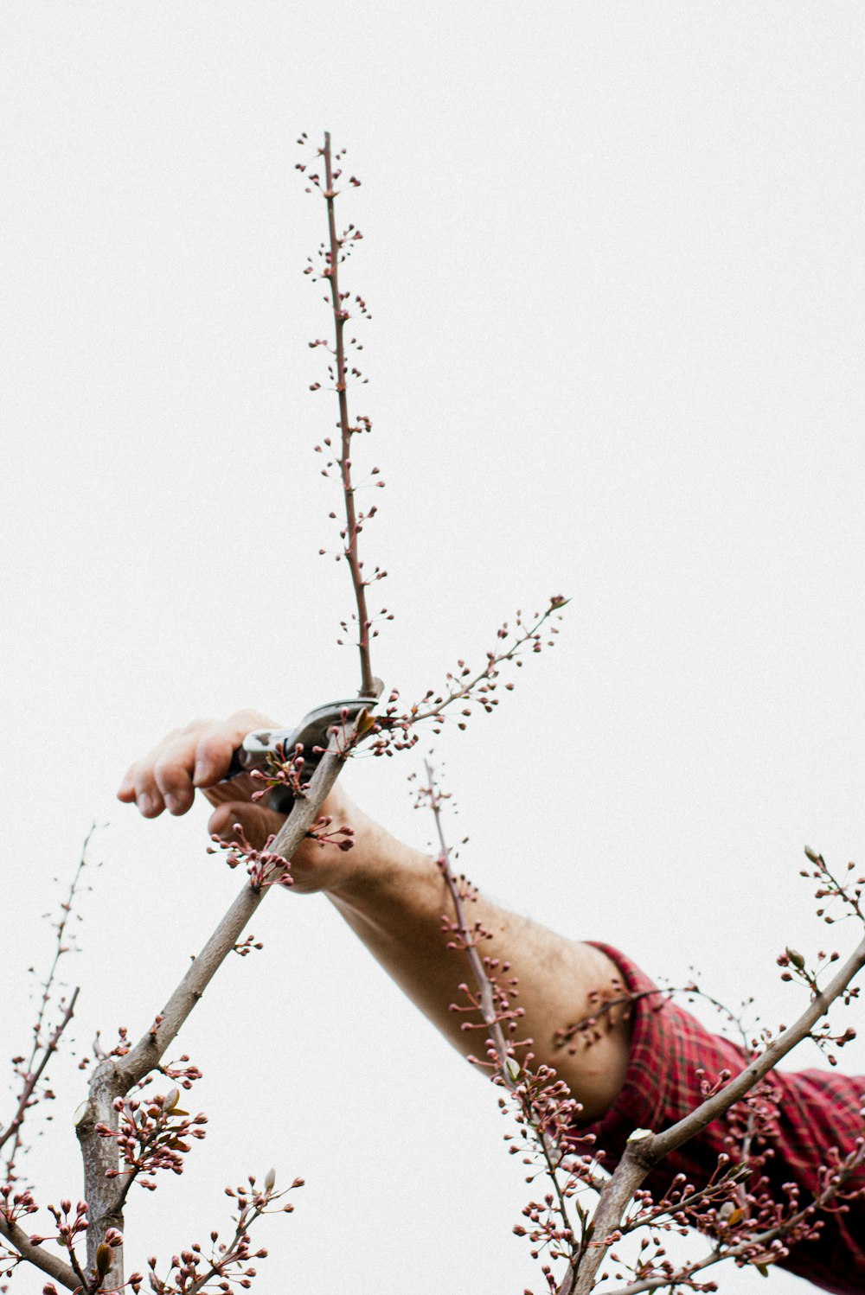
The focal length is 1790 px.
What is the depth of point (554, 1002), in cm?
137.9
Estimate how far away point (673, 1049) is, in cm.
135.8
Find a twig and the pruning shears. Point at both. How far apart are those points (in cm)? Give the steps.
Twig: at (344, 430), depth: about 94.4 cm
Pruning shears: at (293, 740), depth: about 98.8 cm
Difference in the image plane: about 16.8 cm
Depth difference = 98.8 - 94.4 = 4.4 cm
Total distance = sqrt(difference in the image plane^2 + depth difference^2) = sqrt(16.8^2 + 4.4^2) = 17.4 cm
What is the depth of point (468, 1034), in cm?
136.1
